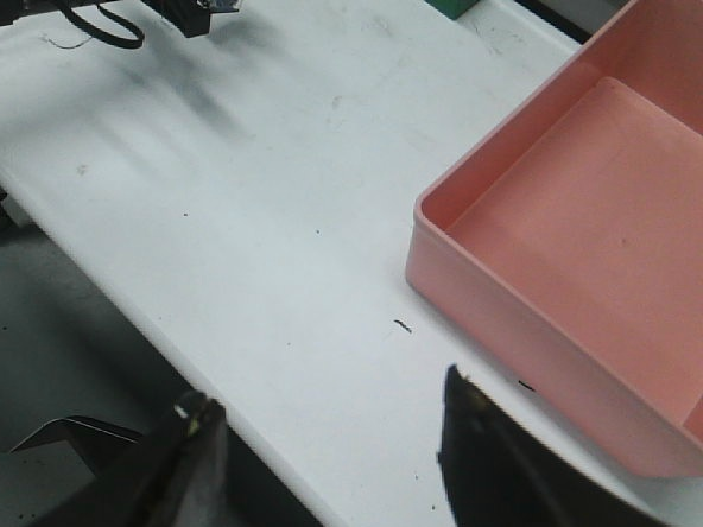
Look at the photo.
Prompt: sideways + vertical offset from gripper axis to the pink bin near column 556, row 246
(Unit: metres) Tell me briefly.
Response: You'd move 0.184 m right and 0.075 m down.

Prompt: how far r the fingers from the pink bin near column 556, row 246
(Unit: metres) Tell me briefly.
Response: Approximately 0.402 m.

